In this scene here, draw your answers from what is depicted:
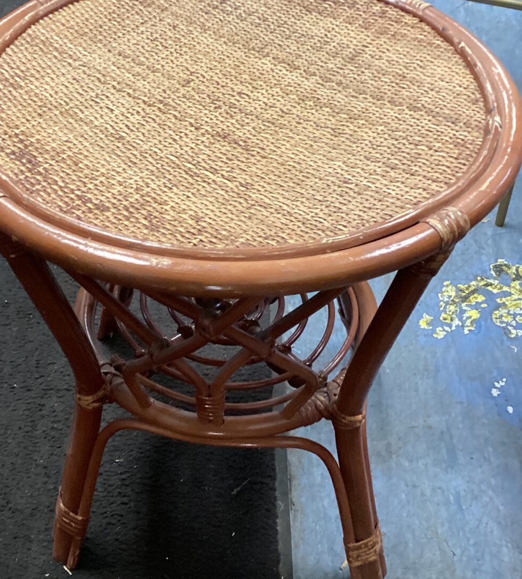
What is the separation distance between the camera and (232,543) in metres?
1.15

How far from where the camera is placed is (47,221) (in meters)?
0.69

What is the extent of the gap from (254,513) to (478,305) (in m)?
0.64

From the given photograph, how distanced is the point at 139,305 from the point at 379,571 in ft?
2.27

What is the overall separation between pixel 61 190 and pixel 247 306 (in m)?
0.22

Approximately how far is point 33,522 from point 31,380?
0.29 m

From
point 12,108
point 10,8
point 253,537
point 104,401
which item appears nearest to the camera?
point 12,108

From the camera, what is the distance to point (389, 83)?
35.1 inches

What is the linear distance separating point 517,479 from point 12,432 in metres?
0.86

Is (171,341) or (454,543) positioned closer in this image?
(171,341)

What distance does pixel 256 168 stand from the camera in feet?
2.53

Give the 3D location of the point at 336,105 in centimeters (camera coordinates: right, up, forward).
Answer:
(9, 21, 86)

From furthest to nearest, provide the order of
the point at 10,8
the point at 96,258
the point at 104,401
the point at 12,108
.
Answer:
the point at 10,8 → the point at 104,401 → the point at 12,108 → the point at 96,258

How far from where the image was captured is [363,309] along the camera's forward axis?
109cm

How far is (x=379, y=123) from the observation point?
32.9 inches

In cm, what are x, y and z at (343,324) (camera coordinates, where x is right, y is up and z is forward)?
(16, -7, 145)

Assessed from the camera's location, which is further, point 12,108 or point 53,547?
point 53,547

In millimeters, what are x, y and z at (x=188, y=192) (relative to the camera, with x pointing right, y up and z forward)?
(-72, 96, 737)

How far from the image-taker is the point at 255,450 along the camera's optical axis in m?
1.27

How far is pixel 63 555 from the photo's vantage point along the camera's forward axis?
3.64 feet

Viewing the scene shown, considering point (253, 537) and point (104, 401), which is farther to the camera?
point (253, 537)

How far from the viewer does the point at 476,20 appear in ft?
7.21

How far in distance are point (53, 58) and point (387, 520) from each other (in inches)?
33.1
